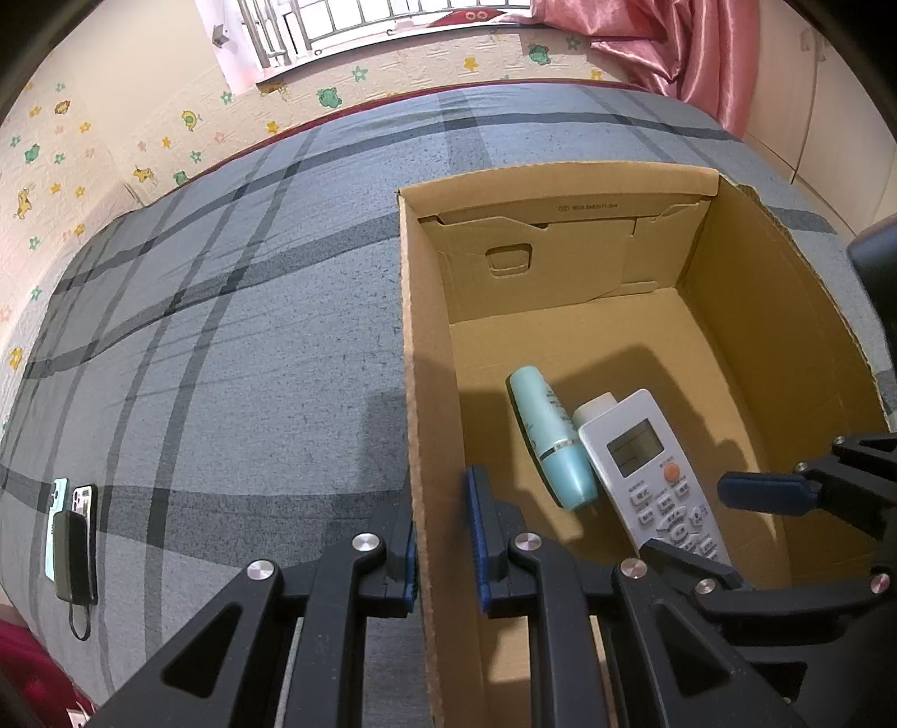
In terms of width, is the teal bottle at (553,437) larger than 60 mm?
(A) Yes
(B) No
(B) No
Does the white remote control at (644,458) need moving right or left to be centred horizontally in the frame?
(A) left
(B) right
(A) left
